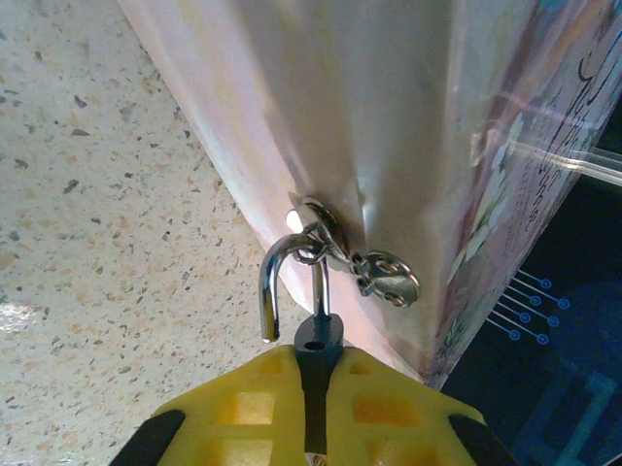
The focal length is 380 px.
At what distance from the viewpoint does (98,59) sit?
0.294 ft

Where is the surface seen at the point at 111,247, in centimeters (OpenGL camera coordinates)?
(-6.1, -0.4, -11.4)

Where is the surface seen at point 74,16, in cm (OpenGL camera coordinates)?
(-5.2, 4.8, -8.3)

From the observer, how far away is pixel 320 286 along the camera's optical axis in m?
0.091

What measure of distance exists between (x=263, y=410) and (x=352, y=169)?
0.151ft

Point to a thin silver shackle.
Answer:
[292,254]

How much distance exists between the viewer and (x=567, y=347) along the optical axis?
629mm

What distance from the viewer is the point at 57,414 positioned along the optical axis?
127mm

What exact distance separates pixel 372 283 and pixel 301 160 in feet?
0.109

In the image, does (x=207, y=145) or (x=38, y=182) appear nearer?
(x=38, y=182)

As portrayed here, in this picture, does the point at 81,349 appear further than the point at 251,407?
Yes

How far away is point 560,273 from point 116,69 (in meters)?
0.776

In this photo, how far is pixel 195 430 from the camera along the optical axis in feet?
0.189

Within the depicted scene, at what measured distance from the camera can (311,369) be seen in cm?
8.0

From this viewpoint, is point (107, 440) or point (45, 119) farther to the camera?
point (107, 440)

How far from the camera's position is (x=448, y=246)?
0.067 metres

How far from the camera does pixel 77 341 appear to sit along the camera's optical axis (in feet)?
0.394

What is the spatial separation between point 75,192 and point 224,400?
70mm
